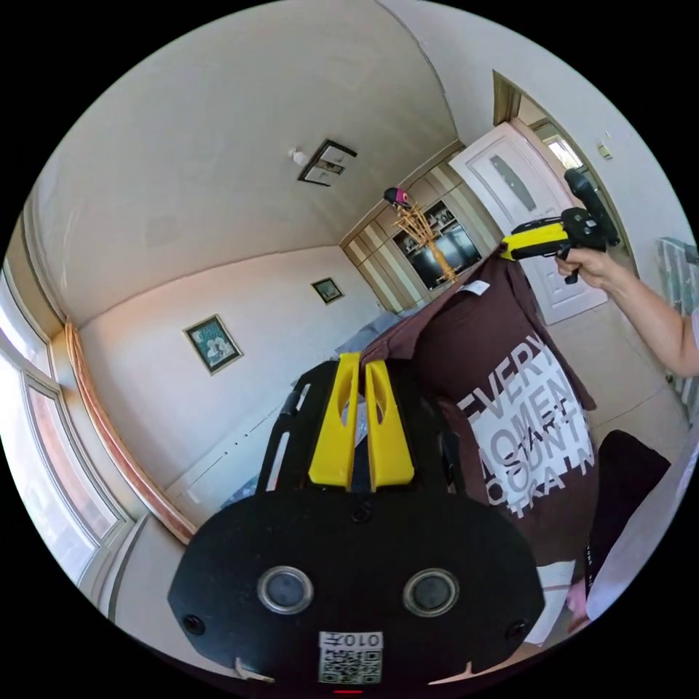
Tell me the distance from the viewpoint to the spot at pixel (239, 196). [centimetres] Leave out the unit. 154.6
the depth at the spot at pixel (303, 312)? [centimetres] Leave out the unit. 304.3
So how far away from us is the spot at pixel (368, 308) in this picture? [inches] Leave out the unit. 158.0
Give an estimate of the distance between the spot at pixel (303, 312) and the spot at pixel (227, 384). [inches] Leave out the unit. 60.5
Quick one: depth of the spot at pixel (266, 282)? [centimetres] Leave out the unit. 280.8
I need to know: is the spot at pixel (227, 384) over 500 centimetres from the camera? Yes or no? no
